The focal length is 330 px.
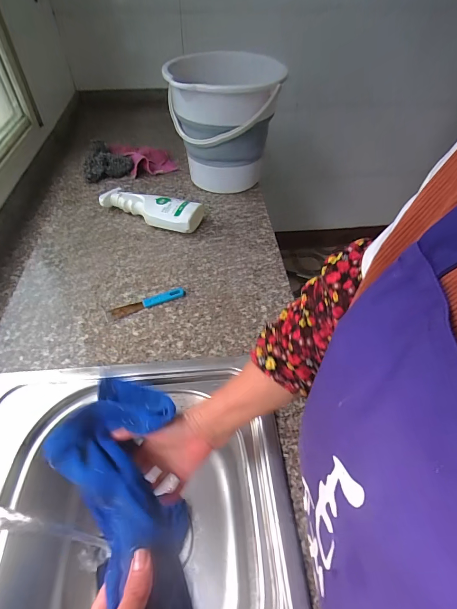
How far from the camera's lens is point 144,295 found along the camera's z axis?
0.578 m

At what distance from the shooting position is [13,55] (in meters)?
0.638

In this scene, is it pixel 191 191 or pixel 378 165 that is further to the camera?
pixel 378 165

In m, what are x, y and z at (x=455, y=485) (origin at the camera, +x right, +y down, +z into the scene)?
(0.089, 0.071, 0.129)

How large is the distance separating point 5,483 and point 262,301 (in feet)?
1.415

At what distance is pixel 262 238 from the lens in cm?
67.9

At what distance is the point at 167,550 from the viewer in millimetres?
311

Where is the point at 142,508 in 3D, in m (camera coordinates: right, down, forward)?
(-0.086, 0.203, 0.327)

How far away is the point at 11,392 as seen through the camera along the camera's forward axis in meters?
0.447

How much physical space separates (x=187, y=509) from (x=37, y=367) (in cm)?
31.0

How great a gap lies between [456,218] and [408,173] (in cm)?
154.7

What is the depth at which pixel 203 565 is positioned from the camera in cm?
45.3

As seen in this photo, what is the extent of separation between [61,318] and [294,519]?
1.451 feet

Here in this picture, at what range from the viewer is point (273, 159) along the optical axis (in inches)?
47.40

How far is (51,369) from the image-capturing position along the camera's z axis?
47.5cm

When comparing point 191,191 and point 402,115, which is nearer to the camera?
point 191,191

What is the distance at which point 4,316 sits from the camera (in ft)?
1.748

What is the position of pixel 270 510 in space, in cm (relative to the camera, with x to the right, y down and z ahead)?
(4.8, 23.5, 37.5)

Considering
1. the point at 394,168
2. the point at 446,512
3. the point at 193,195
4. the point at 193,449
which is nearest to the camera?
the point at 446,512

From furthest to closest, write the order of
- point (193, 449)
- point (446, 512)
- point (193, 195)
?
point (193, 195) → point (193, 449) → point (446, 512)

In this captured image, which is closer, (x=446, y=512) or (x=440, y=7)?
(x=446, y=512)

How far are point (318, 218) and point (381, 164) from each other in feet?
1.089

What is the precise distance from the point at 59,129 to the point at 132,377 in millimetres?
997
